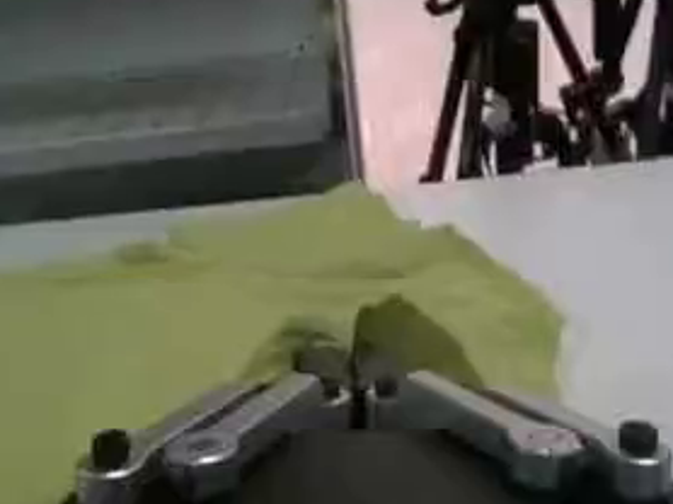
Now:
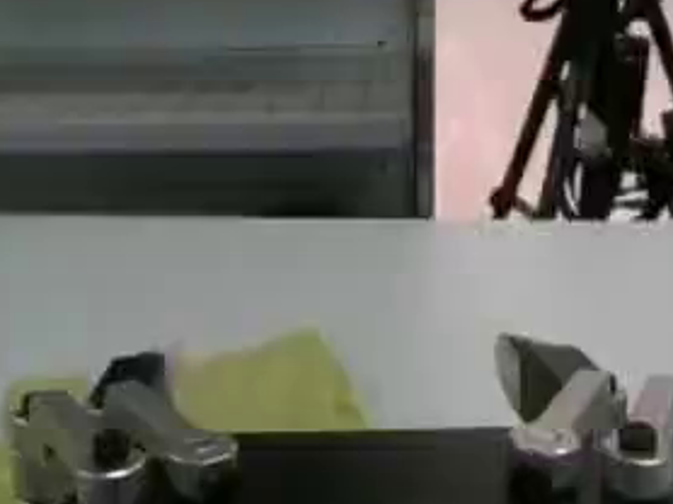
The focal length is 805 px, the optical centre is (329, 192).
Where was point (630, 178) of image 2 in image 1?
[538, 148]
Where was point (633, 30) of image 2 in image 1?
[521, 14]
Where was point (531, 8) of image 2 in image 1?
[436, 3]
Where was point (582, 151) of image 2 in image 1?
[492, 129]
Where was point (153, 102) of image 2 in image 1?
[89, 124]
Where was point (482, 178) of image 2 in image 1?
[409, 166]
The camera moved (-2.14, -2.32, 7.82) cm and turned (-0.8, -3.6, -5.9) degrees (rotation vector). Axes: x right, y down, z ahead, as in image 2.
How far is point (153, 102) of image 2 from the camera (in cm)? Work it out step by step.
Match in image 1: (89, 124)
Lens distortion: small
Corrected for the turn = (89, 124) rotated by (0.8, 3.6, 5.9) degrees = (151, 92)
Parallax in y = 92 - 102 = -10 px
Pixels from centre = 92 - 192 = -100 px
Depth = (focal length · move down - pixels from centre · move ahead) / parallax = (805 · (-2.32) - (-100) · 7.82) / (-10) = (-1867.6 - (-782)) / (-10) = -1085.6 / (-10) = 108.6 cm
